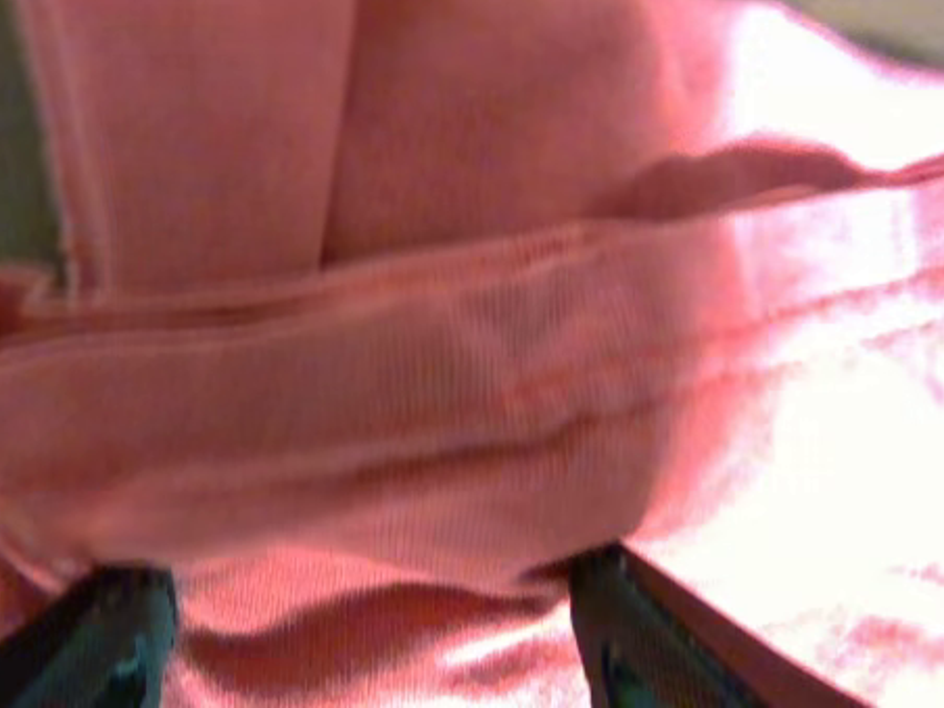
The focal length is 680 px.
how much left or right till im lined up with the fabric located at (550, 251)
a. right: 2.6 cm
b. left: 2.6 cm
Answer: a. right: 2.6 cm
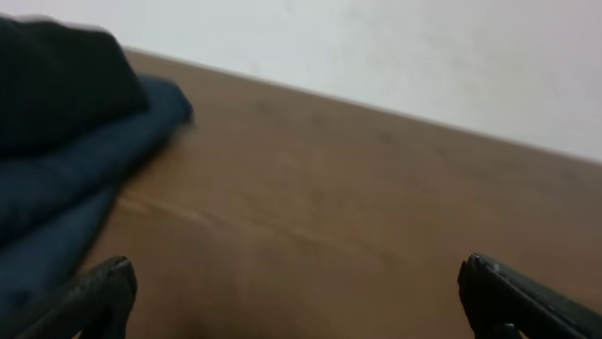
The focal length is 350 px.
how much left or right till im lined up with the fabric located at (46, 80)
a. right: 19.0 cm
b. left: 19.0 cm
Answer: b. left: 19.0 cm
